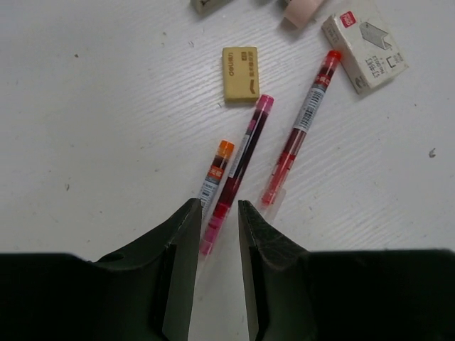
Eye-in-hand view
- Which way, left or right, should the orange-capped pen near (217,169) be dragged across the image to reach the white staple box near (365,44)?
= right
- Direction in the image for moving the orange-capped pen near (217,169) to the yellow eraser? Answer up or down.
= up
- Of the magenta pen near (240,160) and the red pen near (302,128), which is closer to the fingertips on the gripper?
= magenta pen
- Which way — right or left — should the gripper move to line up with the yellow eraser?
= right
